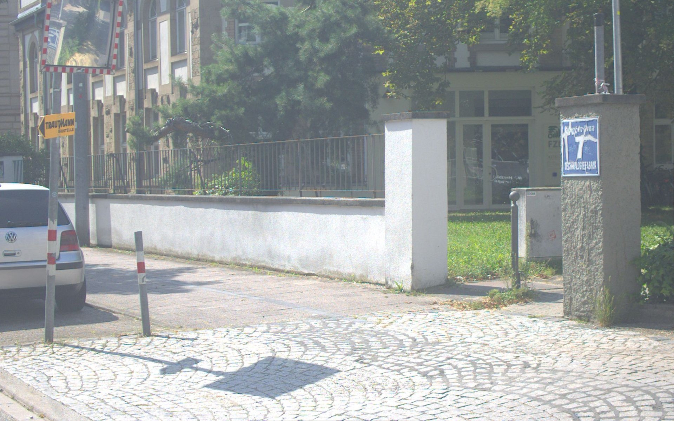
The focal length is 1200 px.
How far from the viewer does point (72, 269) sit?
12.5m

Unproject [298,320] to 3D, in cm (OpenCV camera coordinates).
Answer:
(-35, 109, 1154)

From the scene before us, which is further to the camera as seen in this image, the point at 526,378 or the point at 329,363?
the point at 329,363

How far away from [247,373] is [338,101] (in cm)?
1778

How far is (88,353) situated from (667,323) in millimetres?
4864

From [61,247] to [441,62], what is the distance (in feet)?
53.3

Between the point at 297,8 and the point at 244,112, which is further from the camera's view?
the point at 297,8

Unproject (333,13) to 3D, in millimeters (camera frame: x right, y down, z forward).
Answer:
(-31, -4239, 26650)

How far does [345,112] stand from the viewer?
26565 millimetres

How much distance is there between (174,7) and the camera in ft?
120

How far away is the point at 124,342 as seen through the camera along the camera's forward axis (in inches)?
416

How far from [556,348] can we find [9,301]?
18.6 feet

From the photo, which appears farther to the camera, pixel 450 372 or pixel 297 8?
pixel 297 8

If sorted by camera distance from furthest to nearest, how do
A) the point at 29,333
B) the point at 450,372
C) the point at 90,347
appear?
1. the point at 29,333
2. the point at 90,347
3. the point at 450,372

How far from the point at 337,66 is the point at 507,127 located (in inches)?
384

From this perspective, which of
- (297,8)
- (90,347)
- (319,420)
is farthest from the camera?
(297,8)

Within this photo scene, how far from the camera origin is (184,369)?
9.29m

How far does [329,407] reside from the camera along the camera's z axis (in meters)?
7.74

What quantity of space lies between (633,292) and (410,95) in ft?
63.8

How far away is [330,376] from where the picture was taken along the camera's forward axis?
28.7ft

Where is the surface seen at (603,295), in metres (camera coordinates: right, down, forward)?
(2.30, 0.76, 10.30)

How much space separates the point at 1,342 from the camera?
11.0 meters

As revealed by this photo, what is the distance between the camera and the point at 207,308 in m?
12.5
